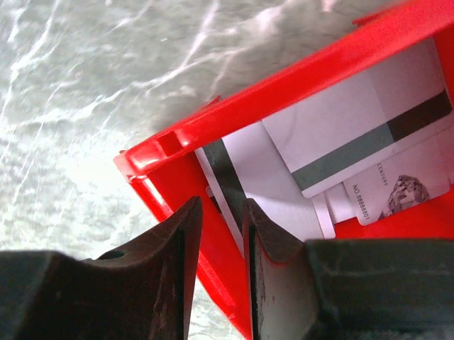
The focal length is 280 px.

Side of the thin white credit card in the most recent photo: right.
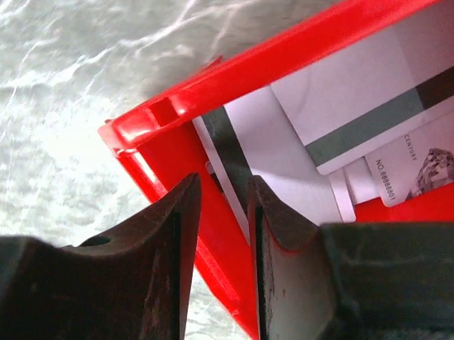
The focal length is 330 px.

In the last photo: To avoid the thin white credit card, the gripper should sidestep left.
